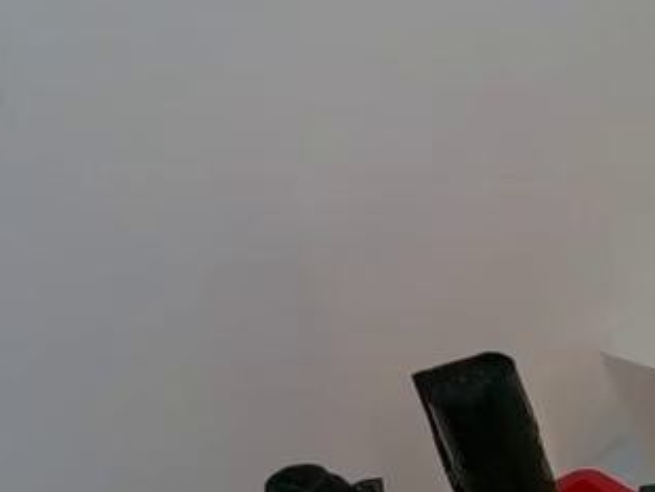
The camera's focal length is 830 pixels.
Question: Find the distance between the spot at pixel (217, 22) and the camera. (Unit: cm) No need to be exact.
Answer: 45 centimetres

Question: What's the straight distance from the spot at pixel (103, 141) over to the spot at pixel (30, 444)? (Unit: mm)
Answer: 157 millimetres

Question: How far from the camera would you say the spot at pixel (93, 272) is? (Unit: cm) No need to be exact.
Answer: 44 centimetres

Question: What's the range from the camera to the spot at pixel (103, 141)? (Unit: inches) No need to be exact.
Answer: 17 inches

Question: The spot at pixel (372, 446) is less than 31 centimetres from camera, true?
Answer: No

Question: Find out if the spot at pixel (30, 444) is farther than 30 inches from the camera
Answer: No

